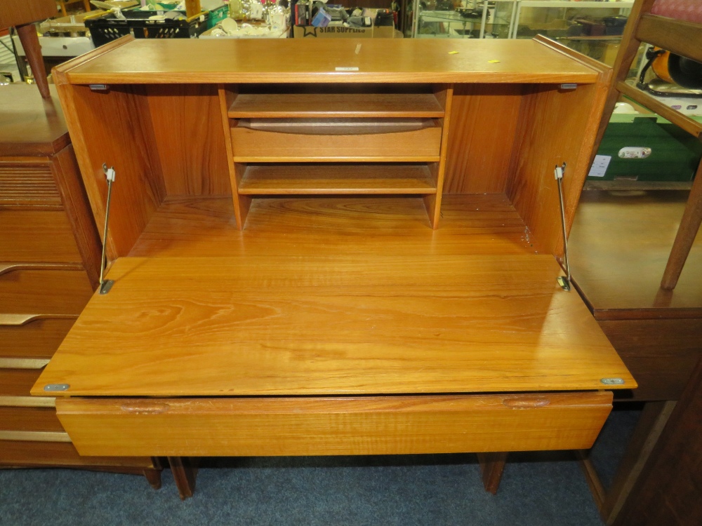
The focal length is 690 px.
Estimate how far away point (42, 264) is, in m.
1.34
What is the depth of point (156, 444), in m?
1.15
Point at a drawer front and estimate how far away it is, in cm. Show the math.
Location: (334, 426)
Edge pixels: (64, 426), (604, 421)
Size in pixels = √((604 - 64)² + (426 - 421)²) = 540 px
Real size ≈ 88.4 cm
Depth = focal length · real size / size in pixels = 690 · 88.4 / 540 = 113.0 cm
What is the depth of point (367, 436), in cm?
115.5
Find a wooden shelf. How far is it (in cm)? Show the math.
Location: (335, 106)
Edge pixels: (230, 106), (441, 106)
Size in pixels = 441 - 230 = 211 px
Real size ≈ 41.1 cm
Depth = focal length · real size / size in pixels = 690 · 41.1 / 211 = 134.4 cm
